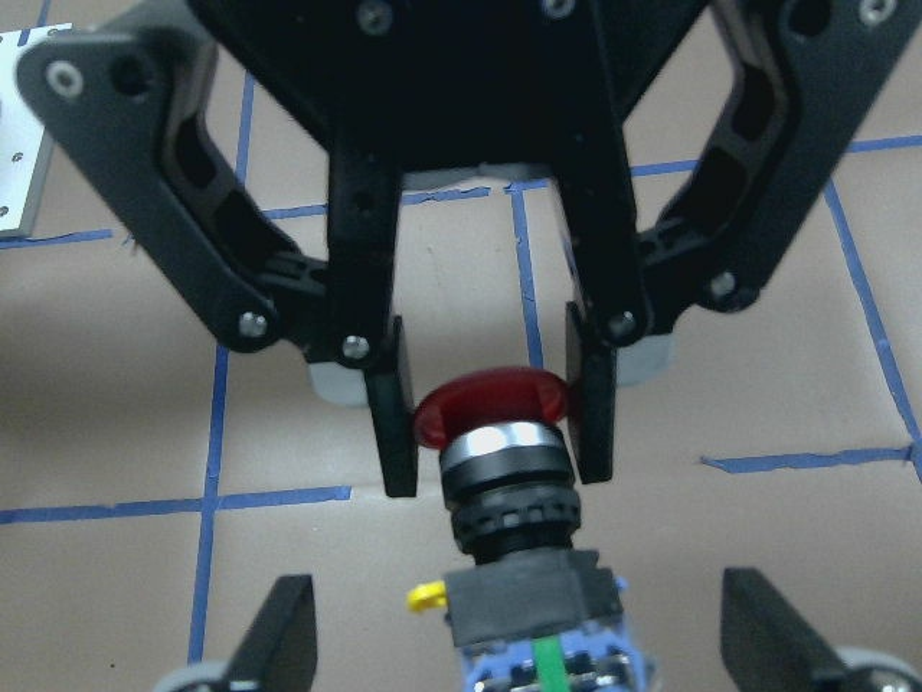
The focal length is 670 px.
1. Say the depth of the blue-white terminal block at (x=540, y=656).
4.4 inches
